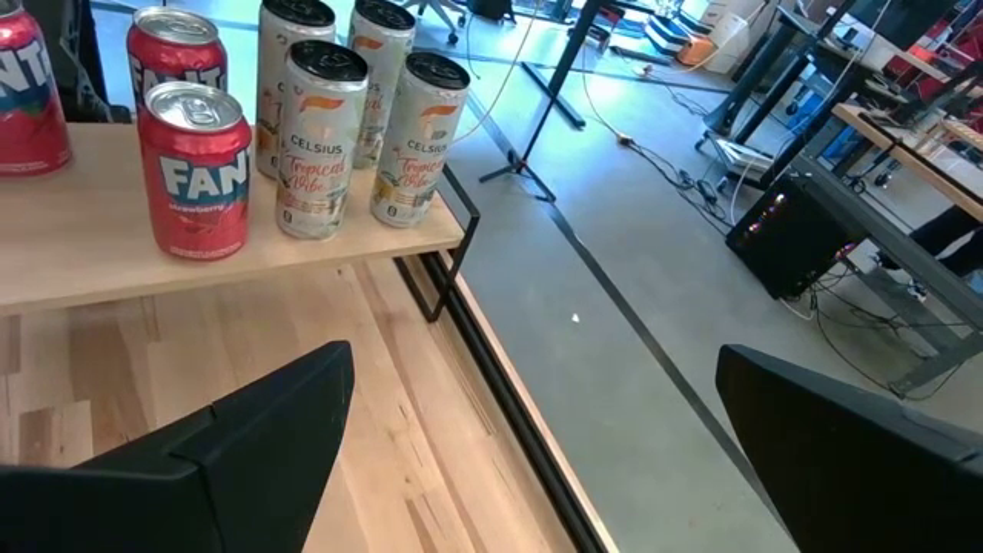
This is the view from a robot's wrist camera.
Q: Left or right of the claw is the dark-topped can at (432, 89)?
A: Left
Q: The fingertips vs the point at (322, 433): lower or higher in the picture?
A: Higher
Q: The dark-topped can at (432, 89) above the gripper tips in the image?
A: Yes
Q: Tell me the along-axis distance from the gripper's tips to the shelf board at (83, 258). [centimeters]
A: 23.7 cm
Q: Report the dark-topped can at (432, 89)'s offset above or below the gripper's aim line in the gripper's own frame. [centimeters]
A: Up by 5.7 cm
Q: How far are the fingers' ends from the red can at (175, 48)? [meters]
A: 0.397 m
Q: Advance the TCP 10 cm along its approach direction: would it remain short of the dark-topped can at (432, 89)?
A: Yes
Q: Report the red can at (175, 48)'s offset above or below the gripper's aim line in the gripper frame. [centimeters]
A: Up by 8.6 cm
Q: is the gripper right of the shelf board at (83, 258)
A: Yes
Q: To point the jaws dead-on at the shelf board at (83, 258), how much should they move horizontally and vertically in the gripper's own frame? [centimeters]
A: Left by 30.8 cm, down by 5.5 cm
